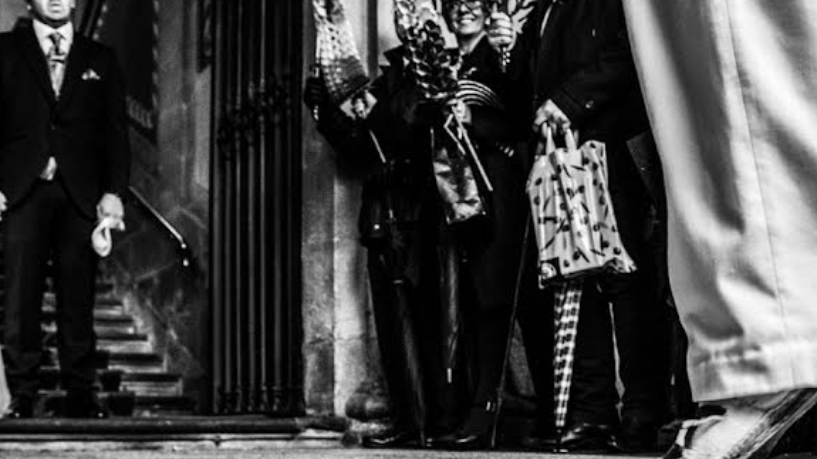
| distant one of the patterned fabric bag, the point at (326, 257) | The point at (326, 257). |
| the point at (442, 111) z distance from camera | 16.5 ft. |
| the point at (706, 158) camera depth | 8.5 ft. |
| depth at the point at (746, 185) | 8.3 ft. |
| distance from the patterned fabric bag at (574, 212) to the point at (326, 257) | 6.1 ft. |
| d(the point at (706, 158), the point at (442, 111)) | 8.3 ft. |
